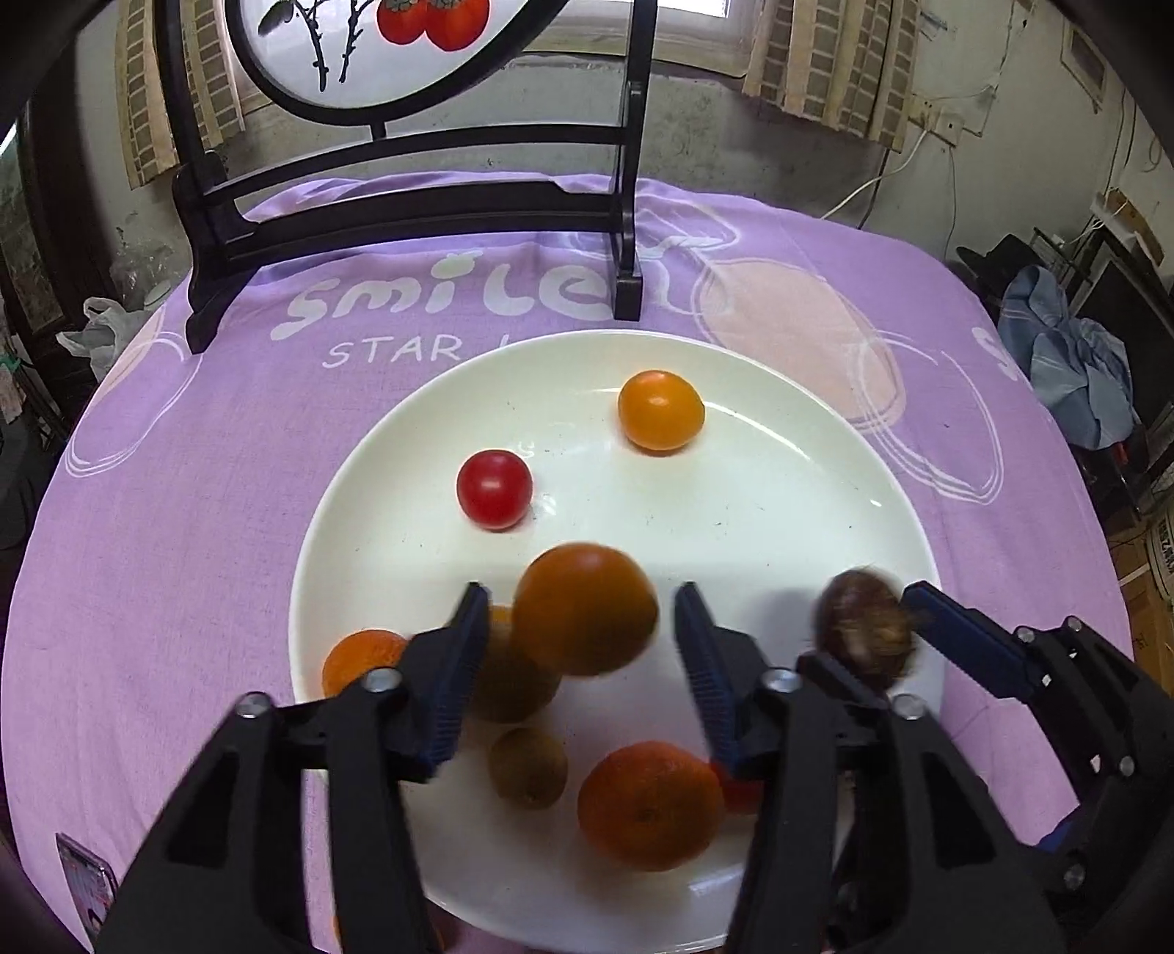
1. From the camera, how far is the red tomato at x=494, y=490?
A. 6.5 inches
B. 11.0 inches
A
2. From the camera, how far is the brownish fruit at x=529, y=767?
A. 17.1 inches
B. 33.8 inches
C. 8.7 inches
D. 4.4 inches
D
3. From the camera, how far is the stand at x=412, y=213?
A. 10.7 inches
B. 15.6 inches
A
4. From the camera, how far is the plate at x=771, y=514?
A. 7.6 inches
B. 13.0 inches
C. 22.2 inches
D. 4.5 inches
A
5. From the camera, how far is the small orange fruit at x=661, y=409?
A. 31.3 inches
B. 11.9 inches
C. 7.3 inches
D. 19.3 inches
C
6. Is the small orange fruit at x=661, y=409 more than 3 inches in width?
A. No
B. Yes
A
